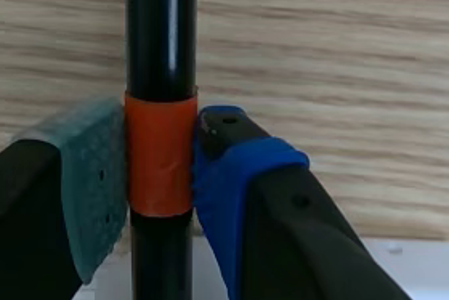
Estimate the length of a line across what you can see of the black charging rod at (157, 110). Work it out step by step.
Physical size ≈ 1.2 cm
Edges: (125, 110), (194, 110)
Apparent size = 194 − 125 = 69 px
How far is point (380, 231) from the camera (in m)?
0.16
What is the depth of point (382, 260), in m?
0.15
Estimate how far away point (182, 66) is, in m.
0.10
